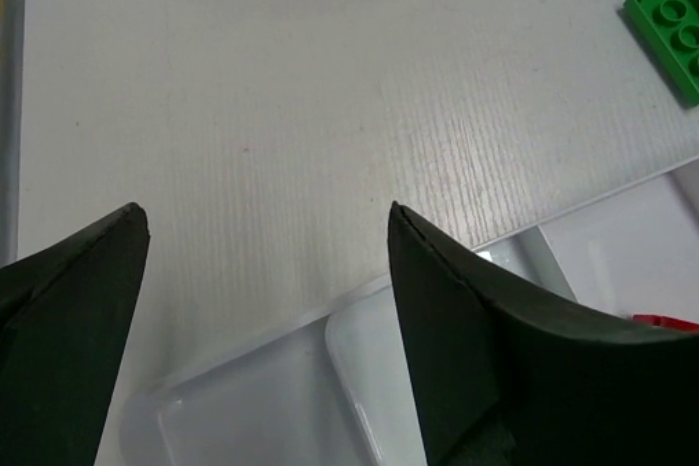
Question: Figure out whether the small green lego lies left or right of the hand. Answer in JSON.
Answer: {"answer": "right"}

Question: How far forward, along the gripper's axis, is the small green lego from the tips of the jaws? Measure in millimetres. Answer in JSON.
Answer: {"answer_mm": 139}

